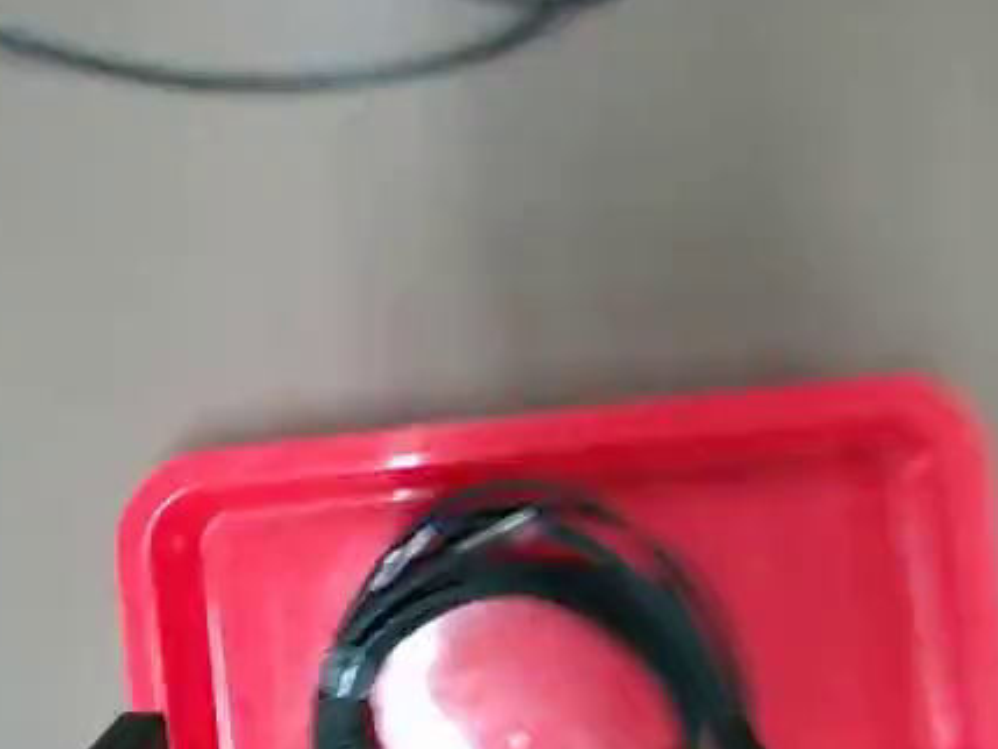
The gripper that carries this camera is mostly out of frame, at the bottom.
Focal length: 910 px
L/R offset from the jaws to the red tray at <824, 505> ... Right 0.141m
